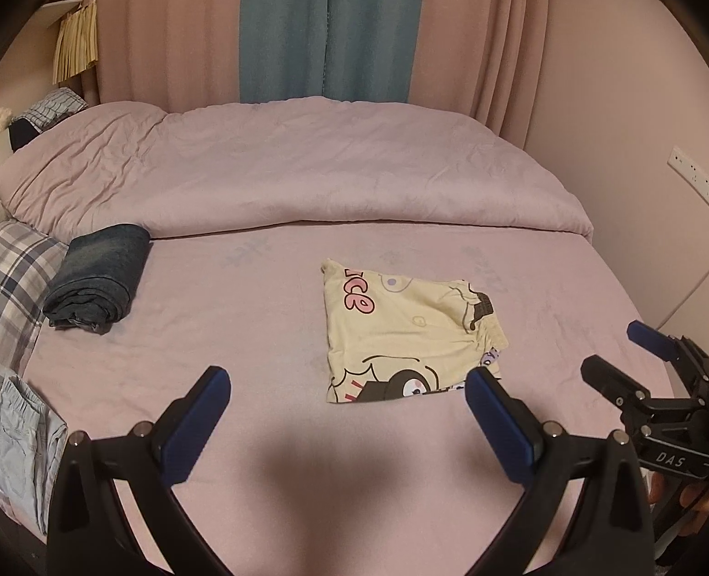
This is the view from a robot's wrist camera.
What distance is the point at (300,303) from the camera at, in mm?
The point at (300,303) lies at roughly 375 mm from the camera.
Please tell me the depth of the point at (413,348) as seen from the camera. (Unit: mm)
The range from the camera to the point at (413,348) is 330 mm.
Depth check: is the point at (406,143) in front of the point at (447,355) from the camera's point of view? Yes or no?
no
